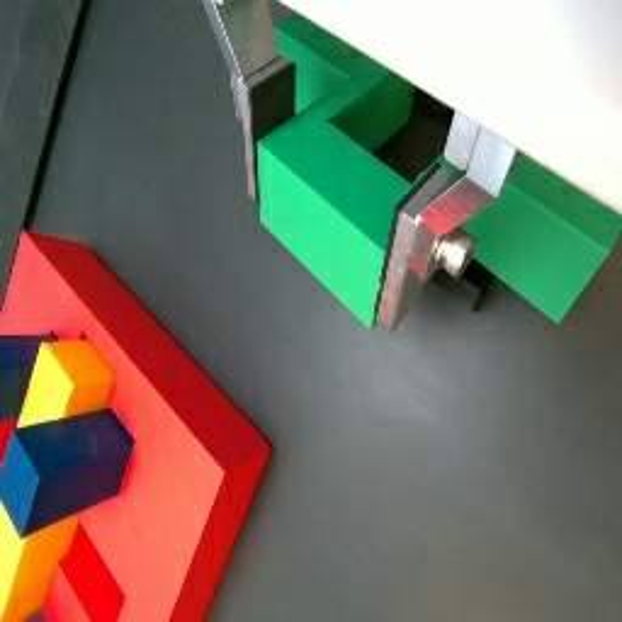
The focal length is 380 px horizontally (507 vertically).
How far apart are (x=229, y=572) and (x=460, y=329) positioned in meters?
0.20

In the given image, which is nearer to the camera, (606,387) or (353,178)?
(353,178)

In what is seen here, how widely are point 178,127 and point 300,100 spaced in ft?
0.43

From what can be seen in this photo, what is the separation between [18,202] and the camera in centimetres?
37.2

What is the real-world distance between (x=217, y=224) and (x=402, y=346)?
14.9cm

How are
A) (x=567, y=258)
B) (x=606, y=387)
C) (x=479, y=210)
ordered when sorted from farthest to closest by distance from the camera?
1. (x=606, y=387)
2. (x=567, y=258)
3. (x=479, y=210)

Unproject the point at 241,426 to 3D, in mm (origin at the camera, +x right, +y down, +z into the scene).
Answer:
(-41, 55, 249)

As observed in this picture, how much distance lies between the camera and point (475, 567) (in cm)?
19.9

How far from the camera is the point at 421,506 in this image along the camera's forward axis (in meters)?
0.21

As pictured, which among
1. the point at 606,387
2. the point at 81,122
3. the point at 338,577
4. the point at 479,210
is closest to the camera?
the point at 479,210

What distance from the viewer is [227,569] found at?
0.27 m

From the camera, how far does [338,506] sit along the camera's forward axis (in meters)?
0.23

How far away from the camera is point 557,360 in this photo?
0.607 ft

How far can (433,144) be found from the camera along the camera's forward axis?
8.14 inches

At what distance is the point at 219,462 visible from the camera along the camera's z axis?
210 mm

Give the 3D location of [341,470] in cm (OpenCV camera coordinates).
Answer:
(2.3, 7.2, 23.3)

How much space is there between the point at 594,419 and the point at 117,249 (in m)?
0.34

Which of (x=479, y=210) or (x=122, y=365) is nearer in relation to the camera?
(x=479, y=210)

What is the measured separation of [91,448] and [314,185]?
175 mm

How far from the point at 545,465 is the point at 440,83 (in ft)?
0.56

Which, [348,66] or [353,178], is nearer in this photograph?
[353,178]

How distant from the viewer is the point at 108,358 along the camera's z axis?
250mm

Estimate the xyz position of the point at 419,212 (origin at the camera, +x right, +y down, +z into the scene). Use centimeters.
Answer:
(3.2, -2.1, 10.7)
